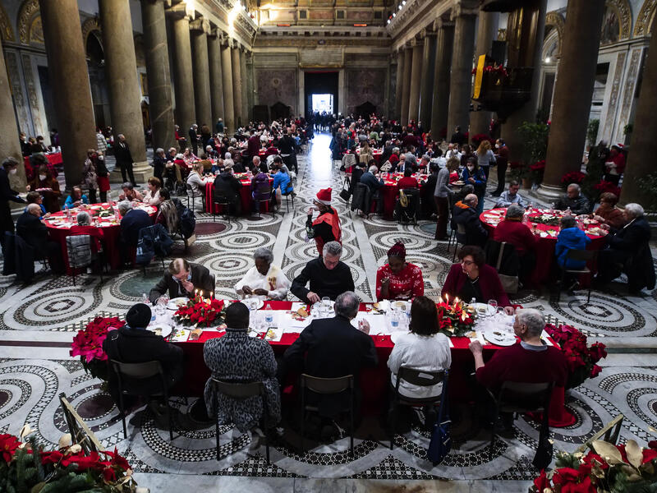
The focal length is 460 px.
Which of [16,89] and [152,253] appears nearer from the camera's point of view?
[152,253]

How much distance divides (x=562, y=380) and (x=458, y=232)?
12.5ft

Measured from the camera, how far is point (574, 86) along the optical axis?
9378mm

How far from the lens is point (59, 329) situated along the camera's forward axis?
5092 millimetres

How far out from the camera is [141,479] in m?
3.13

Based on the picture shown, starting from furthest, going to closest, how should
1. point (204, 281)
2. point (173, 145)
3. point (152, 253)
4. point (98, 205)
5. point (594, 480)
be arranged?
point (173, 145) > point (98, 205) > point (152, 253) > point (204, 281) > point (594, 480)

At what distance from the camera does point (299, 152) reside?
20628 millimetres

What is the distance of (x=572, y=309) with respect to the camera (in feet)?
18.6

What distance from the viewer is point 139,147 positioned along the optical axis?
11956mm

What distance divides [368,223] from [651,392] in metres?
5.89

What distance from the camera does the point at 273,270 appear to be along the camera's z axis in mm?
4584

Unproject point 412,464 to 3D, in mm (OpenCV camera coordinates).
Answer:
(591, 1536, 3277)

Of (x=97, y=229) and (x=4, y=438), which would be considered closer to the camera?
(x=4, y=438)

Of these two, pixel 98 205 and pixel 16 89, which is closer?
pixel 98 205

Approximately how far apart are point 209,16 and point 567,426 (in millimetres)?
19166

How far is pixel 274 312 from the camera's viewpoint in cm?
395

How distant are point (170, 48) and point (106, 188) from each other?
1642 centimetres

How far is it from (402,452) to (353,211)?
724 cm

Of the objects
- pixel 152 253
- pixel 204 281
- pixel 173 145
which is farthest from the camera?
pixel 173 145

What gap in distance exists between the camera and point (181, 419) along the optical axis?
371 cm

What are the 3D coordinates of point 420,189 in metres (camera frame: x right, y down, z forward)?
(1.85, -1.16, 9.44)

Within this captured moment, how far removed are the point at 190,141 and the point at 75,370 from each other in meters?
13.5

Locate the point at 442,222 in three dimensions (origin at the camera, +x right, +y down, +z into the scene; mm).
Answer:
(1992, -426, 8182)
